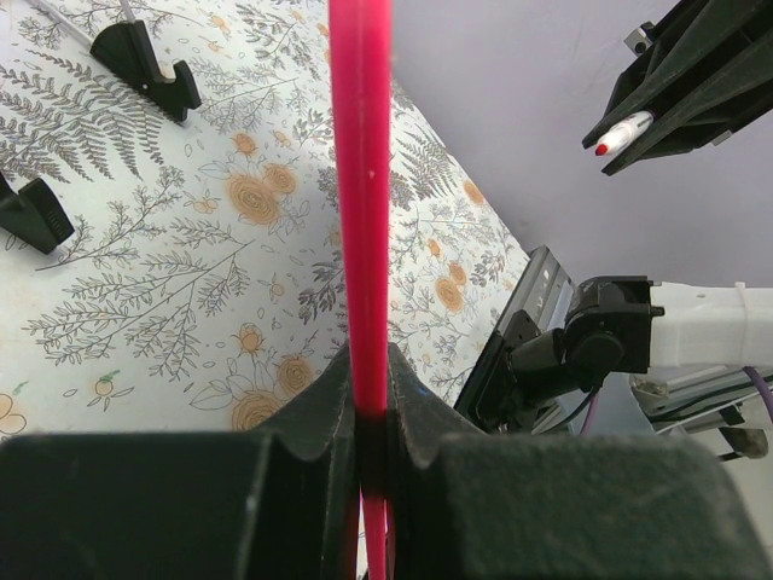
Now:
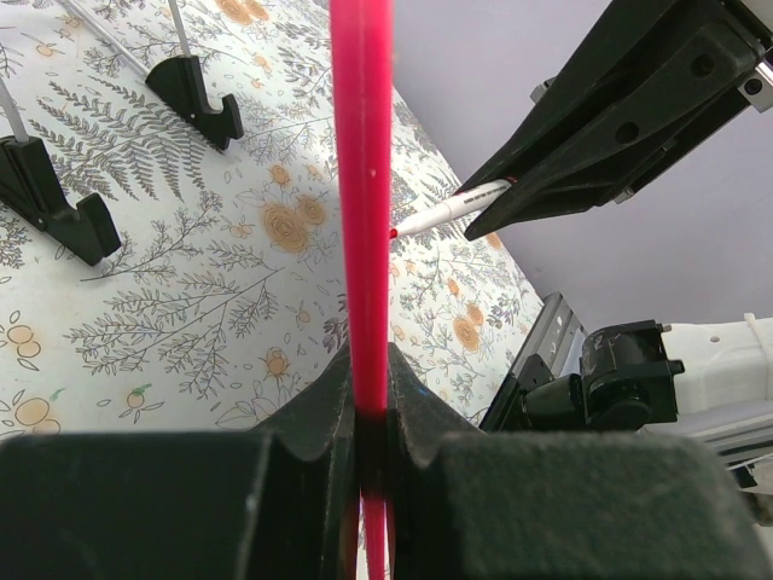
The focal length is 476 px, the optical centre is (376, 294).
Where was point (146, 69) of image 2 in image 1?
[90, 38]
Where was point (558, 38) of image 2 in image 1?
out of view
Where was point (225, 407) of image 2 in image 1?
[199, 387]
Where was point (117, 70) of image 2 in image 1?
[58, 41]
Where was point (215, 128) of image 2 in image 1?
[171, 98]
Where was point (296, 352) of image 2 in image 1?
[271, 326]
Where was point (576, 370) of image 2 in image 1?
[562, 322]
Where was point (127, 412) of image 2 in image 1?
[95, 400]
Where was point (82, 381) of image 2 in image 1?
[46, 372]
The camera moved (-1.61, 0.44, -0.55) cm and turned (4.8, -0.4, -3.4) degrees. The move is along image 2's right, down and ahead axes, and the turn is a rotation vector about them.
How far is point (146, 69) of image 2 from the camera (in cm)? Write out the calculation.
In image 1: (90, 38)
Lens distortion: small
Corrected for the turn = (90, 38) rotated by (-4.8, 0.4, 3.4) degrees = (120, 73)
Disparity in x = 120 - 146 = -26 px
Pixels from centre = 120 - 376 = -256 px
Depth = (focal length · move right - pixels from centre · move ahead) / disparity = (476 · (-1.61) - (-256) · (-0.55)) / (-26) = (-766.36 - 140.8) / (-26) = -907.16 / (-26) = 34.9 cm
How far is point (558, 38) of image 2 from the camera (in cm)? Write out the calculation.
In image 1: out of view, so can't triangulate
Estimated depth ≈ 59.9 cm
